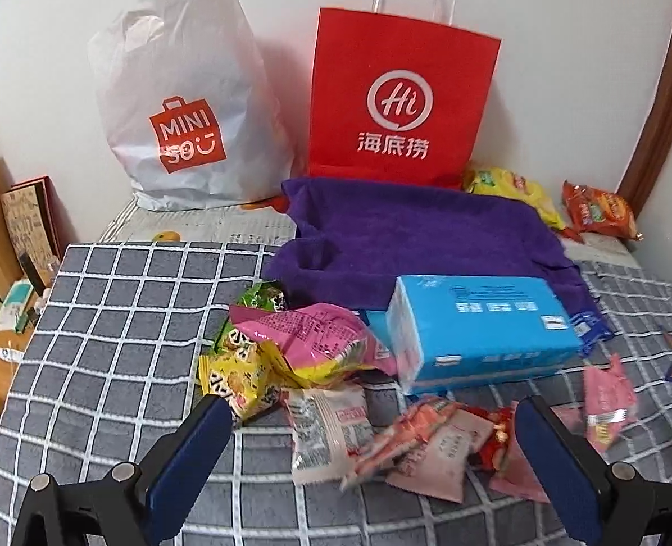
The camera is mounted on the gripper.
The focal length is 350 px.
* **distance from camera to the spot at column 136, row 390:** 24 cm
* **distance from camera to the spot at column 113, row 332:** 28 cm
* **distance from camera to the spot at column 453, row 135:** 43 cm
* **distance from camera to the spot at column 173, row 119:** 37 cm
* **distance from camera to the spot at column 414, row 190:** 47 cm
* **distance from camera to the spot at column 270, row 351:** 22 cm
